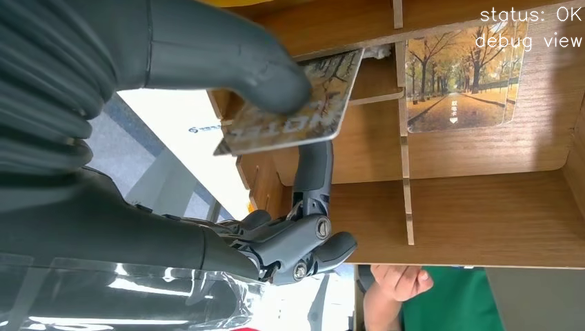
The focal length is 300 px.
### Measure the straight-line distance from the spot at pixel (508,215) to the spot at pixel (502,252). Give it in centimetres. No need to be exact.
3 cm

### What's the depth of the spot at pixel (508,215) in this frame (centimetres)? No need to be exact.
21 cm

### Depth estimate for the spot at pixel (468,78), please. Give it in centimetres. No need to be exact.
17 cm

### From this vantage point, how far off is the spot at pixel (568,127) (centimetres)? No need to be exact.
19 cm

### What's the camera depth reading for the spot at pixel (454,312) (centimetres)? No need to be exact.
72 cm

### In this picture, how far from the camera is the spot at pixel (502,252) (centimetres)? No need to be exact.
20 cm

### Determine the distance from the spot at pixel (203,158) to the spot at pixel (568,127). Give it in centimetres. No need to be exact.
35 cm

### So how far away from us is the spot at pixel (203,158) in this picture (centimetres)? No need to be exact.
38 cm

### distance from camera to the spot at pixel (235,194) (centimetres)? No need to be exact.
45 cm

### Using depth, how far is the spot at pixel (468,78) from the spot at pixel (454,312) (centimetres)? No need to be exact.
74 cm

